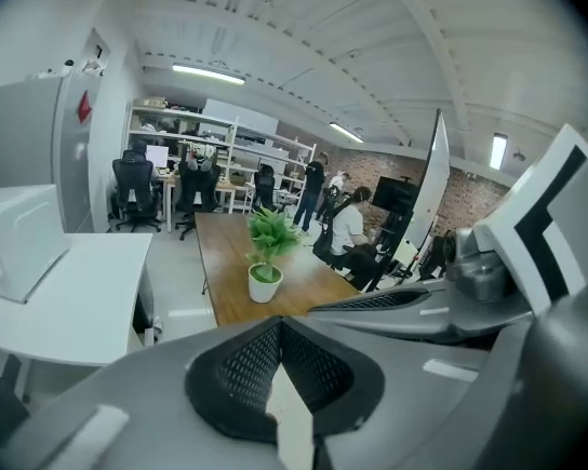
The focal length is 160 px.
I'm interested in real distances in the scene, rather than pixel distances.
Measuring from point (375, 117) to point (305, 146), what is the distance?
1.79m

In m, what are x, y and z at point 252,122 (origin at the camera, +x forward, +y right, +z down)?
(3.796, -1.067, -3.024)

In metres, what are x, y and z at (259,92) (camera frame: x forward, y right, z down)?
(2.905, -0.696, -3.173)

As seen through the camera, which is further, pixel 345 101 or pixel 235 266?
pixel 345 101

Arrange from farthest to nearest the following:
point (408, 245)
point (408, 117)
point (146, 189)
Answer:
point (408, 117)
point (146, 189)
point (408, 245)

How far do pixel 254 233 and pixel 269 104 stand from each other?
437.8 centimetres

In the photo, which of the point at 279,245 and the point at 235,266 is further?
the point at 235,266

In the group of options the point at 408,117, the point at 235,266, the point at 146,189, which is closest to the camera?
the point at 235,266

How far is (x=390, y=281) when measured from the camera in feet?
8.15

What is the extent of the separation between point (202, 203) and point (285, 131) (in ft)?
12.15

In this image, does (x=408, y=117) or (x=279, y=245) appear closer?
(x=279, y=245)

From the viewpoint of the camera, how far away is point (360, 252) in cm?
158.8

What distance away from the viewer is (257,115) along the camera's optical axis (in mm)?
3770

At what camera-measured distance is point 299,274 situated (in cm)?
70.0

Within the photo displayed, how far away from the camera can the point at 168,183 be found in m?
1.76

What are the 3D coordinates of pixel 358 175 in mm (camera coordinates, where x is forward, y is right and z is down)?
(4841, 2027, -1863)

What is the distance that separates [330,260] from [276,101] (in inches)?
157.90

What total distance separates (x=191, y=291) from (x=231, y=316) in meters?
1.18

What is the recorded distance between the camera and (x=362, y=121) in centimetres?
347.0

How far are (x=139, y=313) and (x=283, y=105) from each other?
4.77 meters

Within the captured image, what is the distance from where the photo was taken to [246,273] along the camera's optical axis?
0.60 metres

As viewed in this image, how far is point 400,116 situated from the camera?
104.80 inches

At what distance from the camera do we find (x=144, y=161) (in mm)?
1394
